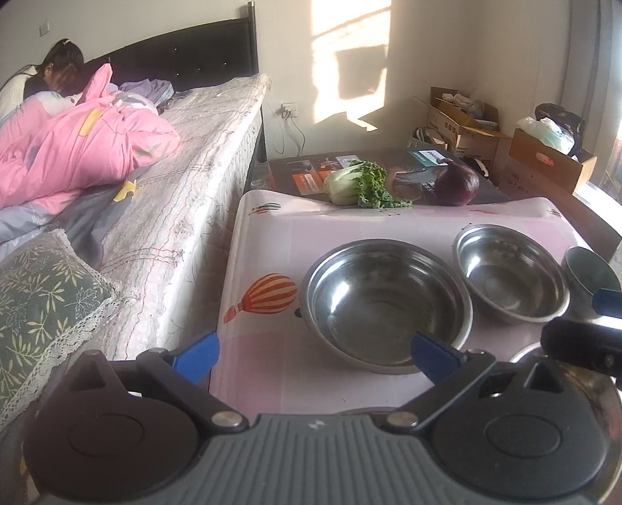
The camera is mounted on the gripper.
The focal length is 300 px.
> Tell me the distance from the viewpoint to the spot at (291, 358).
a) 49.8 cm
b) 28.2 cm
b)
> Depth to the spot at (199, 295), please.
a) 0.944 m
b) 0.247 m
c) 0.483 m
c)
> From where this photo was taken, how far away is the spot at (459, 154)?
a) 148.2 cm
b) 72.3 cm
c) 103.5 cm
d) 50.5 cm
a)
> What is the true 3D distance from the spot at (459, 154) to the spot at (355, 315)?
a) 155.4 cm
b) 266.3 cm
a)
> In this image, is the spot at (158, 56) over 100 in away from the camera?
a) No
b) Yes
a)
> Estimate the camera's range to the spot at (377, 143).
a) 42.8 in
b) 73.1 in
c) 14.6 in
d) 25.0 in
b)
